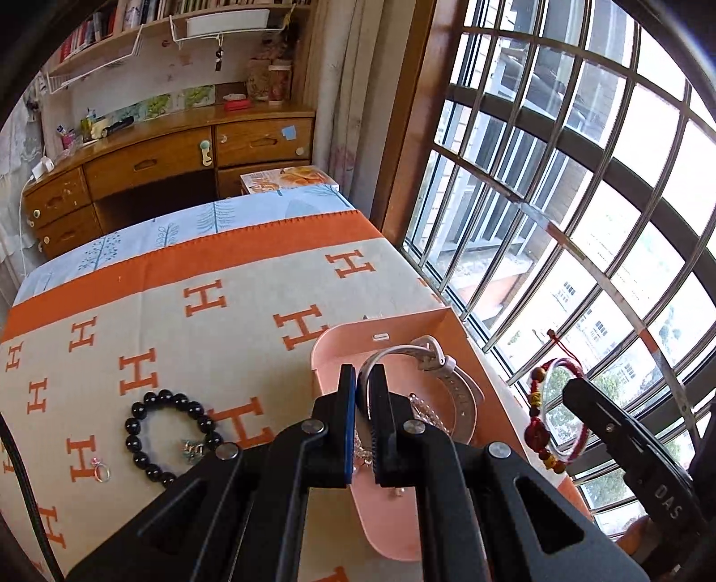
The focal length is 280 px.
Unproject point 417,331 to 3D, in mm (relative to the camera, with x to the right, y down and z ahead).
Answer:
(56, 25, 247)

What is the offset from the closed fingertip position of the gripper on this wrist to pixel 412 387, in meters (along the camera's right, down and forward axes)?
(0.049, 0.039, 0.101)

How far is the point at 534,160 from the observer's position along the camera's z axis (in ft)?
1.43

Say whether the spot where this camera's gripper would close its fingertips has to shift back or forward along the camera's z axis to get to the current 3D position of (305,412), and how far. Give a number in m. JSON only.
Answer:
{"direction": "forward", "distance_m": 0.075}

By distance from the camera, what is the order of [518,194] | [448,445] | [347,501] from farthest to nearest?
1. [518,194]
2. [347,501]
3. [448,445]

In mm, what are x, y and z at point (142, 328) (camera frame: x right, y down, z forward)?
(-223, 26, 223)

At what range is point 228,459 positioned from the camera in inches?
2.46

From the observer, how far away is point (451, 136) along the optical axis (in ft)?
2.14

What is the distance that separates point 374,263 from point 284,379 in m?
0.18

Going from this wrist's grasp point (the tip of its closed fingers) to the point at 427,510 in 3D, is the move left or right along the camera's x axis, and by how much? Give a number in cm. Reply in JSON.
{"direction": "right", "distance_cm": 1.6}

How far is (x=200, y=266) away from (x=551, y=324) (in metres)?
0.65

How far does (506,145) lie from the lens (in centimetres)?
47.7

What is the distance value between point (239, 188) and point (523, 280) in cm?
91.8

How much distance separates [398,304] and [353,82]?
80.5cm

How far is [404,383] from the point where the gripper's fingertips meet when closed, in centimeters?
11.7

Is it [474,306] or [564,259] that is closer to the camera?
[564,259]

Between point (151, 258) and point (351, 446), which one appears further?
point (151, 258)

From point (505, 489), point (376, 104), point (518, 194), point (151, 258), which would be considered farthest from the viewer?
point (376, 104)

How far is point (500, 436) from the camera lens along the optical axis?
0.18 meters

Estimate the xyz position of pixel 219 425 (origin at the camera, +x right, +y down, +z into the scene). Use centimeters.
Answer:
(-10.8, 9.6, 18.3)

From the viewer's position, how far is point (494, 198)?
0.56 m

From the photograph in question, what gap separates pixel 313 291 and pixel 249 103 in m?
0.92

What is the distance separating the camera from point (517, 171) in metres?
0.48

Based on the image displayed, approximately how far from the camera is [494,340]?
65.4cm

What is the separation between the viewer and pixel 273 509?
0.150 ft

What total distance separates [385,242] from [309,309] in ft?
0.52
